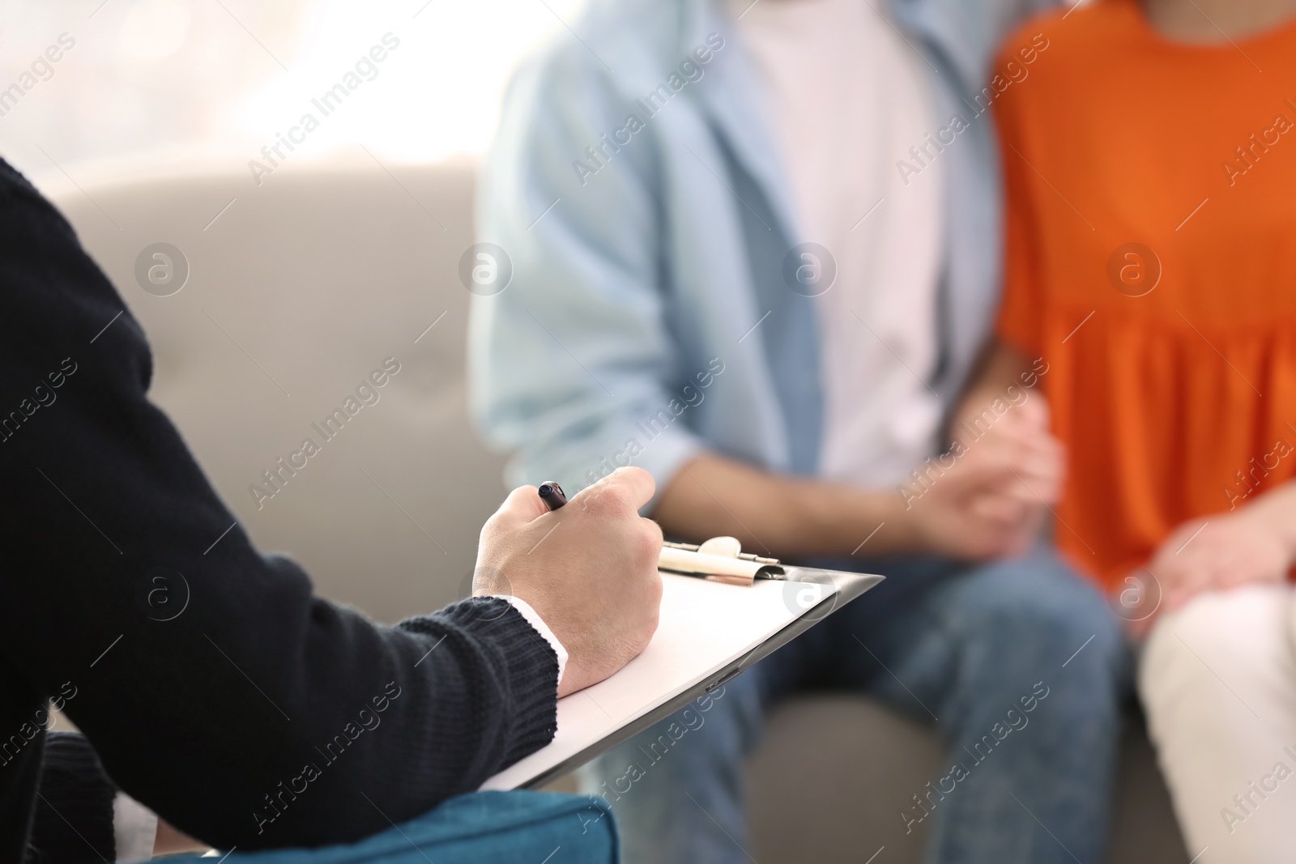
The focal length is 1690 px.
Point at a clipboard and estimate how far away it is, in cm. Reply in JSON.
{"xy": [691, 650], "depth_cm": 90.2}
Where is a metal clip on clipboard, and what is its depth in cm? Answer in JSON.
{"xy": [718, 563], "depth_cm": 99.3}
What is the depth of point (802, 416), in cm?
145.4
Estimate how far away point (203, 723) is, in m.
0.789
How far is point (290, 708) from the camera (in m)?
0.794
